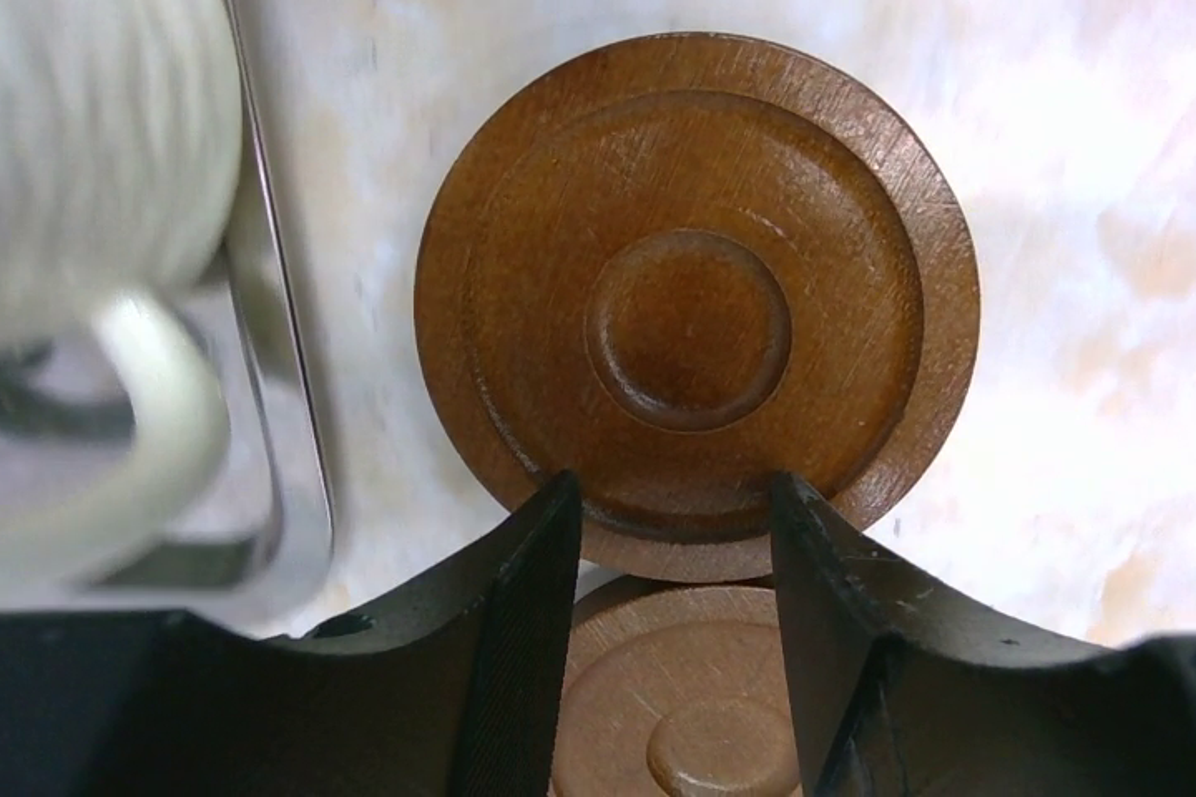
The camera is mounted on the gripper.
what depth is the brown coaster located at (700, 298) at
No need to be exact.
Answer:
5 in
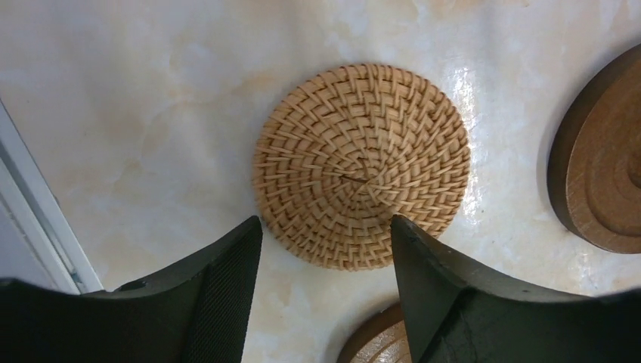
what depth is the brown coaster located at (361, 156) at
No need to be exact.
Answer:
6 in
